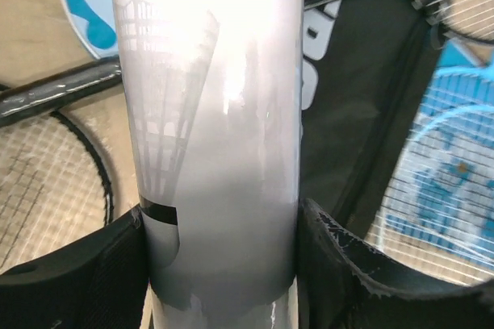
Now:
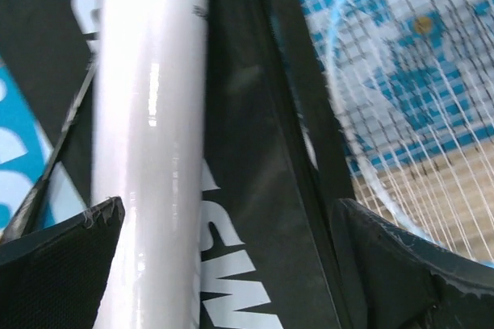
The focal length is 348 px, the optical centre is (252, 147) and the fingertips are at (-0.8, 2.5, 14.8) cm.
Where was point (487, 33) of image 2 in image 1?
[484, 198]
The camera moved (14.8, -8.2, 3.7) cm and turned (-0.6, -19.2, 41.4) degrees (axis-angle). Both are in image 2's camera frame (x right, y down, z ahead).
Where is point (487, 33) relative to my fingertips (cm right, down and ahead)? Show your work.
Same point in image 1: (484, 198)
Lens distortion: small
Without the rotation = (484, 198) rotated by (0.6, 19.2, -41.4) degrees = (662, -66)
Shift in x = 662 - 487 = 175 px
Pixels from centre = 662 - 252 = 410 px
Depth = (focal length * move right - pixels from centre * move ahead) / shift = (348 * 14.8 - 410 * 3.7) / 175 = (5150.4 - 1517) / 175 = 3633.4 / 175 = 20.8 cm
Right of the camera: about 14.3 cm
Down from the camera: about -6.9 cm
Offset = (right, down, depth) - fingertips = (14.3, -6.9, 20.8) - (-0.8, 2.5, 14.8) = (15.1, -9.4, 6.0) cm
Between the fingers? no
